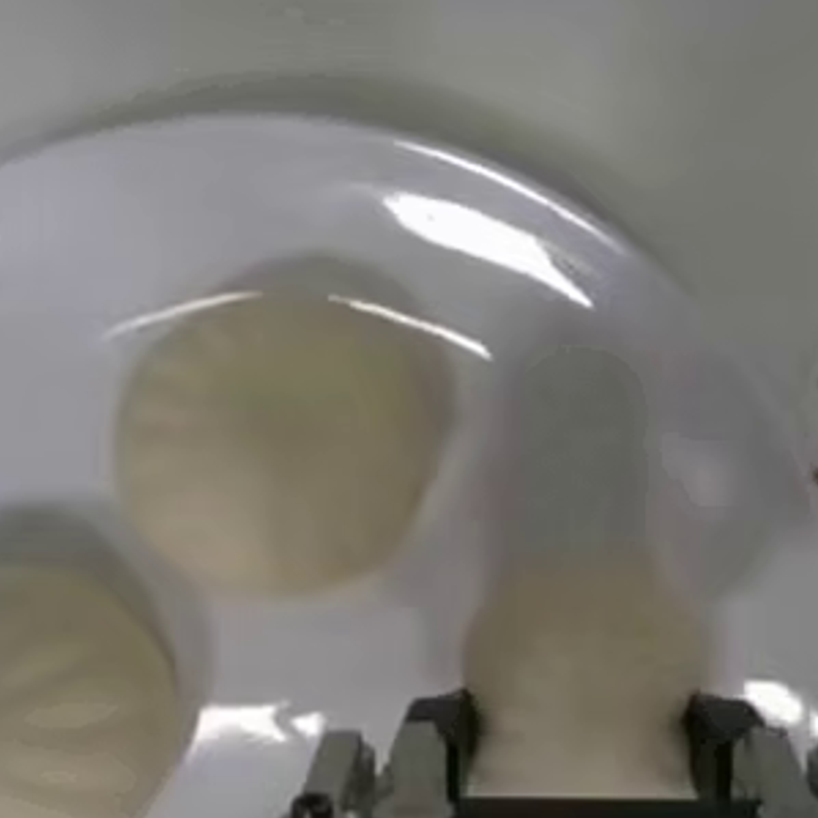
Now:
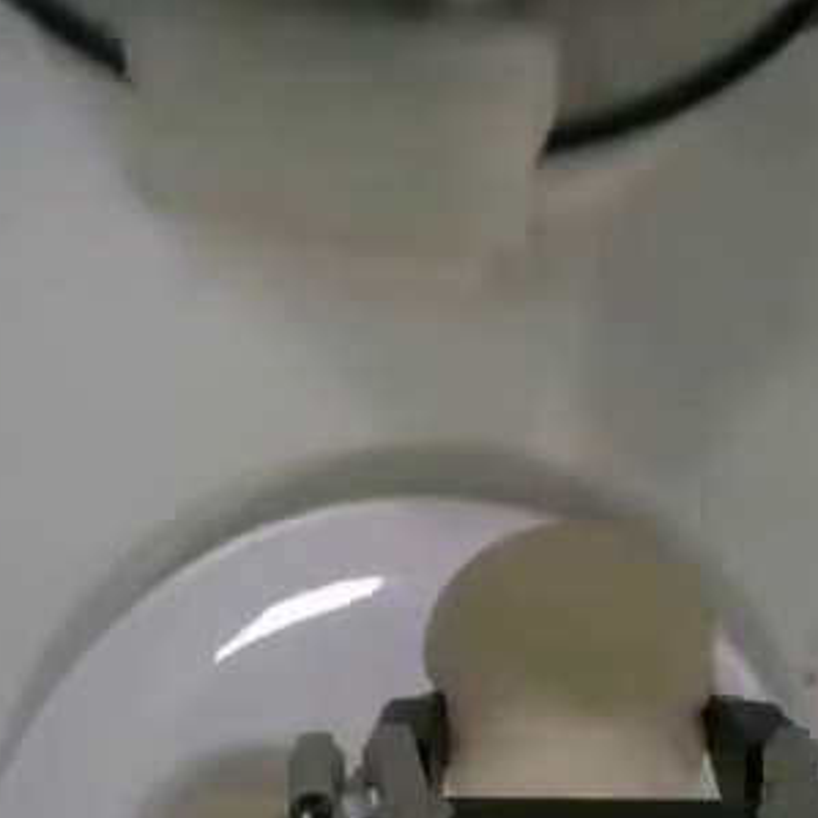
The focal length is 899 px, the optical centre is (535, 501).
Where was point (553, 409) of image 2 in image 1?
out of view
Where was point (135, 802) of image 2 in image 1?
out of view
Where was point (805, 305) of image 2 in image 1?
out of view
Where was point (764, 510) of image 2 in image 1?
[770, 134]
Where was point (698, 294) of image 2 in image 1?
out of view
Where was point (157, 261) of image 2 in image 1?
out of view
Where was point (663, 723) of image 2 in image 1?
moved
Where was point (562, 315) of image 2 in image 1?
out of view
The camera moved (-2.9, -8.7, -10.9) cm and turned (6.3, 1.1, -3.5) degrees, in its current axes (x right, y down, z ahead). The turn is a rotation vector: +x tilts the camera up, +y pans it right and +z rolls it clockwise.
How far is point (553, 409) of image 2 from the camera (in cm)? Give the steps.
In image 1: out of view, so can't triangulate
Estimated depth: about 40.2 cm
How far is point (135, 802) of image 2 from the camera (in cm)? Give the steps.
In image 1: out of view, so can't triangulate
Estimated depth: about 35.5 cm
